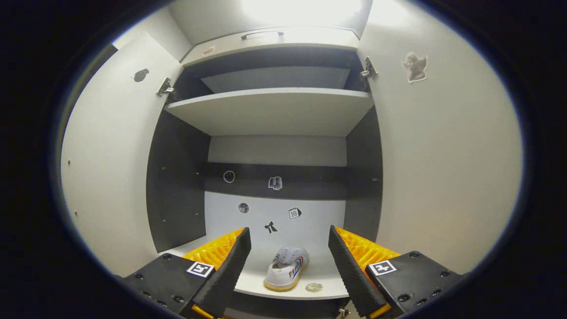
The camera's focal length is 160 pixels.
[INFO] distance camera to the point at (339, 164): 17.8 inches
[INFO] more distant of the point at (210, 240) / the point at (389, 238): The point at (210, 240)
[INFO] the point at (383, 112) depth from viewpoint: 7.8 inches
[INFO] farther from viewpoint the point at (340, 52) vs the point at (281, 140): The point at (281, 140)
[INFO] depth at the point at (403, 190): 5.8 inches
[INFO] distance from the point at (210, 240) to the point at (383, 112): 24.8 inches
